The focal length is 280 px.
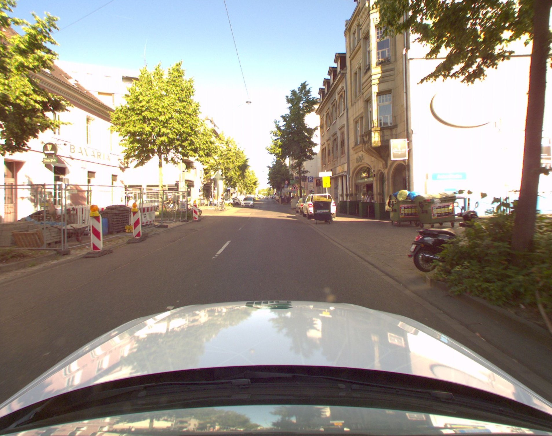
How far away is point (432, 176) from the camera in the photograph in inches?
539

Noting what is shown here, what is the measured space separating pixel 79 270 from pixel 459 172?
15519 mm

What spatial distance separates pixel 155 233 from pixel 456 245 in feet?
37.7

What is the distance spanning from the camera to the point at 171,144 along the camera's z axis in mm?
18059

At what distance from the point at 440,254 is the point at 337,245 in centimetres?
436

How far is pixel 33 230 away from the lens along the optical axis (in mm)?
8498

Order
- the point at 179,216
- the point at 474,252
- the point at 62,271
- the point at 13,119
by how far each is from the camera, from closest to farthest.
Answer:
1. the point at 474,252
2. the point at 62,271
3. the point at 13,119
4. the point at 179,216

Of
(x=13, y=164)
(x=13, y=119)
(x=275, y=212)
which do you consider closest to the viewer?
(x=13, y=119)

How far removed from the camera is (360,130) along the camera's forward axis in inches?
822

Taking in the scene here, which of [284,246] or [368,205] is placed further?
[368,205]

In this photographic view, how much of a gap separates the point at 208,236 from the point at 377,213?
34.7 feet

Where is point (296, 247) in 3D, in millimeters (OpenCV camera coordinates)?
(594, 859, 8647)

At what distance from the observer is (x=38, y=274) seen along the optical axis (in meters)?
5.98

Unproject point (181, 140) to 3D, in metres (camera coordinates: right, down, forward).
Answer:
(-6.92, -5.63, 19.88)

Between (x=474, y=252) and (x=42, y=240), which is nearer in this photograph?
(x=474, y=252)

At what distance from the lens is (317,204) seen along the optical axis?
15465 mm

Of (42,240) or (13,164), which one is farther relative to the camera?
(13,164)

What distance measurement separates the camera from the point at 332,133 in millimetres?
28931

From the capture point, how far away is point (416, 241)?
542 centimetres

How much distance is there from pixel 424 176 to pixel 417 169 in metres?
0.48

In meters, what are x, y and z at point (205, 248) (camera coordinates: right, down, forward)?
(-2.17, 0.88, 8.59)

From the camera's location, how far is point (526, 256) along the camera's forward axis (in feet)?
13.1

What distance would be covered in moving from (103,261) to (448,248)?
7.71 m
